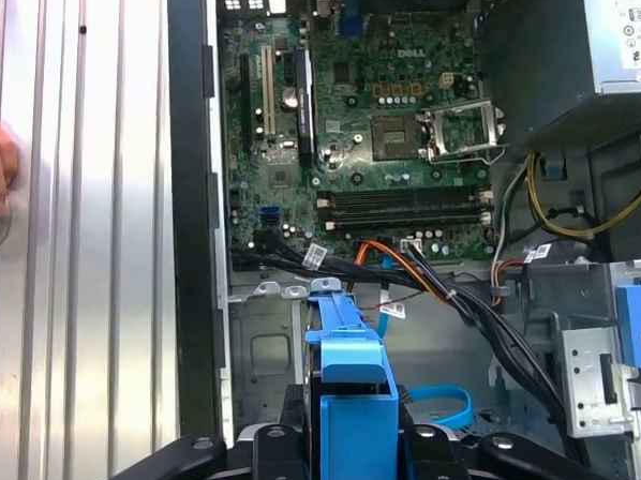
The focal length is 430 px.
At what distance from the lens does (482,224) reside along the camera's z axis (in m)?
0.402

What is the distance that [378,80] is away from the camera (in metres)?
0.414

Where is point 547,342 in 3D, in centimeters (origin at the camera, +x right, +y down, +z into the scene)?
(21.2, 9.6, 39.6)

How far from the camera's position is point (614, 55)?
27.0 centimetres

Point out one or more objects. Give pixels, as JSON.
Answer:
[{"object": "cables", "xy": [479, 315]}]

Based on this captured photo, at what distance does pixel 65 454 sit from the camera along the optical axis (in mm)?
383

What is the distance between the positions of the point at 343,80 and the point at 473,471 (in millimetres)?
373

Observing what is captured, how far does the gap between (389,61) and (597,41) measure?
188 millimetres

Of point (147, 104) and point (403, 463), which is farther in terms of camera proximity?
point (147, 104)

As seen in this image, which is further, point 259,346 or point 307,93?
point 259,346

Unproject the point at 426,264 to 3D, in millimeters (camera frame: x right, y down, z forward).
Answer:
(86, 20, 348)

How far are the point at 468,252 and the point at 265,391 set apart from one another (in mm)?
231

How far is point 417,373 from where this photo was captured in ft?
1.327

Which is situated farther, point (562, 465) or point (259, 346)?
point (259, 346)

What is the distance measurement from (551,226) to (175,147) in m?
0.314

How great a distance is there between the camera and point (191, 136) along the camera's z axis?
236 millimetres

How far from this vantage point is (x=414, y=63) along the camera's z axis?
1.366 ft

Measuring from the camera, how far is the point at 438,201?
0.397 m
